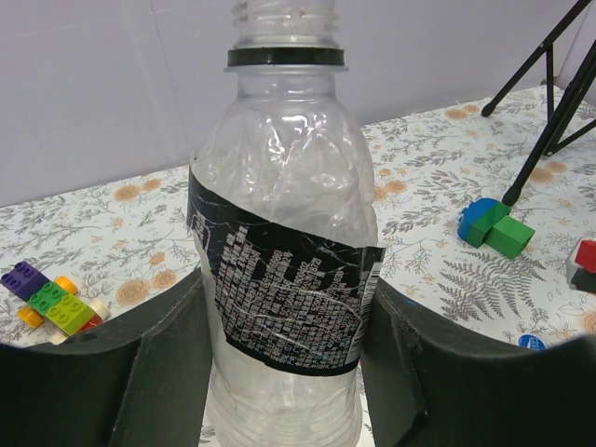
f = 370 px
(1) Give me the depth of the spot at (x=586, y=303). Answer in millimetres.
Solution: 405
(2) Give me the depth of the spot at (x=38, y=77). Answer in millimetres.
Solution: 485
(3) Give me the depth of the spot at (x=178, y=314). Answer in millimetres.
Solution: 92
